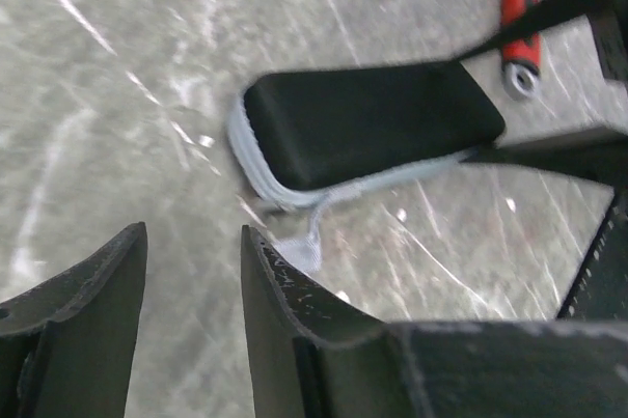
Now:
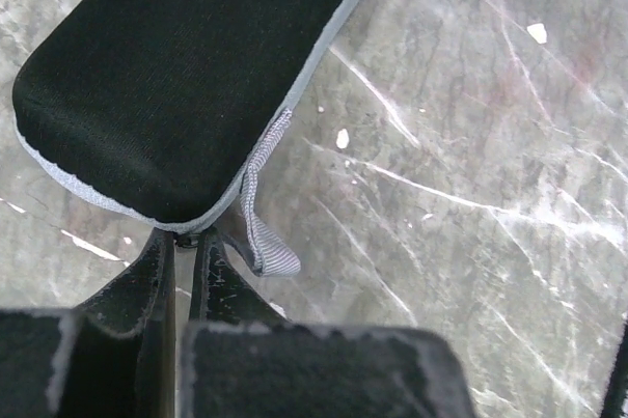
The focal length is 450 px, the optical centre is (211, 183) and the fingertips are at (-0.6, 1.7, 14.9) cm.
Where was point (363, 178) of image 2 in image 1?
[407, 242]
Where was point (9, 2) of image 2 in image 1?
[244, 51]
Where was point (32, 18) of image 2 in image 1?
[254, 66]
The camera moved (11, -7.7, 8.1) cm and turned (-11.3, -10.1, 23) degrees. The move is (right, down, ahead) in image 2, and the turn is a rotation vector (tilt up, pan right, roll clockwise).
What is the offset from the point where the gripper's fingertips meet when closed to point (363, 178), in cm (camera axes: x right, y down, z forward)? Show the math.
Match in image 1: (407, 242)
Lens distortion: small
Corrected for the turn = (407, 242) rotated by (11.3, 10.1, -23) degrees = (502, 49)
Shift in x = 502 - 363 = 139 px
Pixels from centre = 502 - 211 = 291 px
Depth = (focal length * move right - pixels from centre * move ahead) / shift = (450 * 11 - 291 * 8.1) / 139 = (4950 - 2357.1) / 139 = 2592.9 / 139 = 18.7 cm
Right of the camera = (x - centre x) * depth / focal length = (363 - 211) * 18.7 / 450 = 6.3 cm
Down from the camera = (y - centre y) * depth / focal length = (178 - 183) * 18.7 / 450 = -0.2 cm
Offset = (right, down, depth) - fingertips = (6.3, -0.2, 18.7) - (-0.6, 1.7, 14.9) = (6.9, -1.9, 3.8) cm
Would the fingertips close on that exact spot? no
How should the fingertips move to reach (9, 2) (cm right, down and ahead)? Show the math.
Match in image 1: (244, 51)
Lens distortion: small
Corrected for the turn = (244, 51) rotated by (11.3, 10.1, -23) degrees = (250, -74)
Shift in x = 250 - 9 = 241 px
Pixels from centre = 250 - 211 = 39 px
Depth = (focal length * move right - pixels from centre * move ahead) / shift = (450 * 11 - 39 * 8.1) / 241 = (4950 - 315.9) / 241 = 4634.1 / 241 = 19.2 cm
Right of the camera = (x - centre x) * depth / focal length = (9 - 211) * 19.2 / 450 = -8.6 cm
Down from the camera = (y - centre y) * depth / focal length = (2 - 183) * 19.2 / 450 = -7.7 cm
Offset = (right, down, depth) - fingertips = (-8.6, -7.7, 19.2) - (-0.6, 1.7, 14.9) = (-8.0, -9.4, 4.3) cm
Would the fingertips close on that exact spot? no
